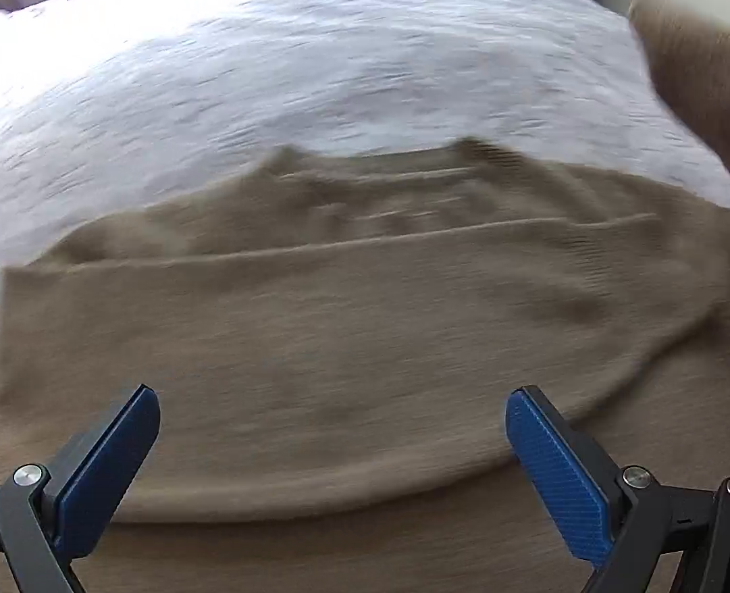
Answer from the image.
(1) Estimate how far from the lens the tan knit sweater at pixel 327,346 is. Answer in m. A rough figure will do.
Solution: 0.17 m
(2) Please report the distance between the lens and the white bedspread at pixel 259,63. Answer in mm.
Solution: 336 mm
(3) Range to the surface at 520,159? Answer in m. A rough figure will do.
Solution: 0.23 m
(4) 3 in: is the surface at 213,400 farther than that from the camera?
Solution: yep
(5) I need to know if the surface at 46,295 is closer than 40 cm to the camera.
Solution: yep
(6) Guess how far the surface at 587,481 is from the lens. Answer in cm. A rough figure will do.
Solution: 7 cm
